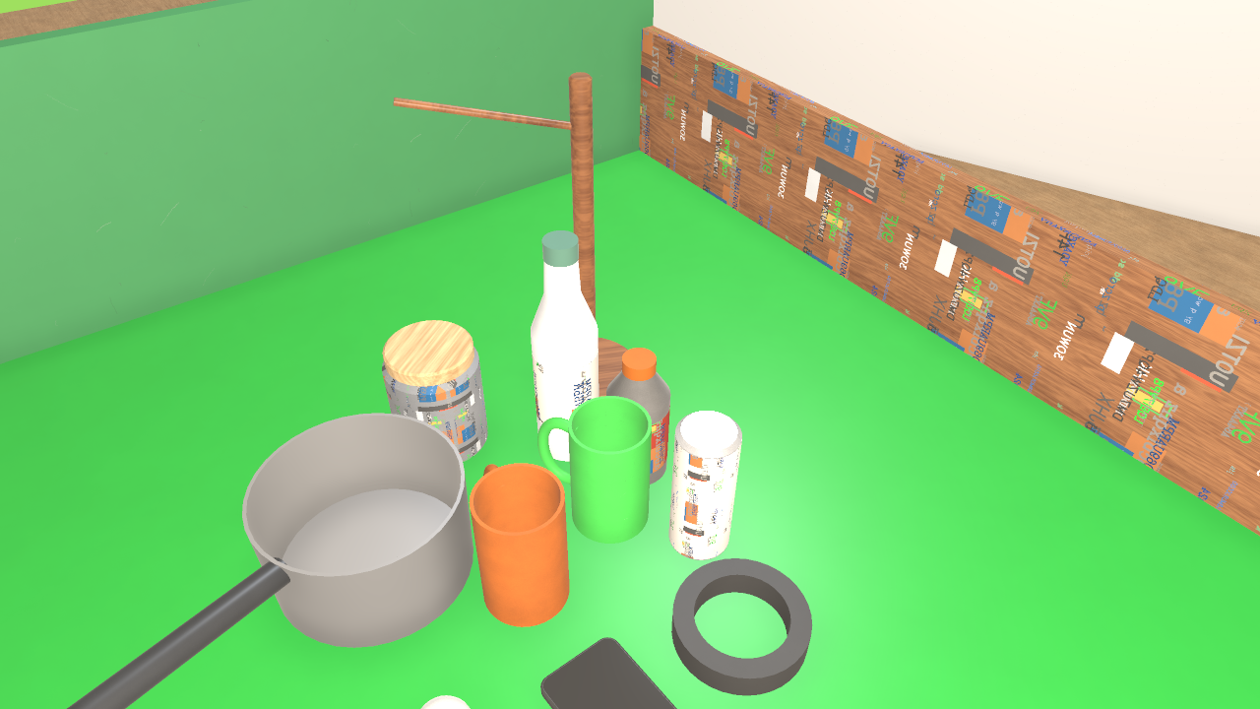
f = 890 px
- At what distance from the camera does the bottle seen at [563, 340] appear? A rough figure will do.
- 763mm, roughly.
- At what distance from the camera does the point at [1239, 218] appear? A rough figure will do.
- 2641mm, roughly.
- At what distance from the camera does the mug seen at [601, 475] appear? A rough figure will do.
- 723mm, roughly.
- At what distance from the camera does the pot seen at [336, 525] appear? A rough figure will do.
- 785mm, roughly.
- At what distance from the camera does the point at [461, 319] appear? A rough figure will do.
- 1024mm, roughly.
- At what distance from the camera does the point at [367, 550] appear? A rough figure will do.
- 764mm, roughly.
- Please identify which of the point at [1198, 178] and the point at [861, 290] is nearest the camera.
- The point at [861, 290] is the nearer one.
- How much farther from the viewer is the point at [497, 394] than the point at [512, 566]? A rough figure will do.
- 263mm farther.
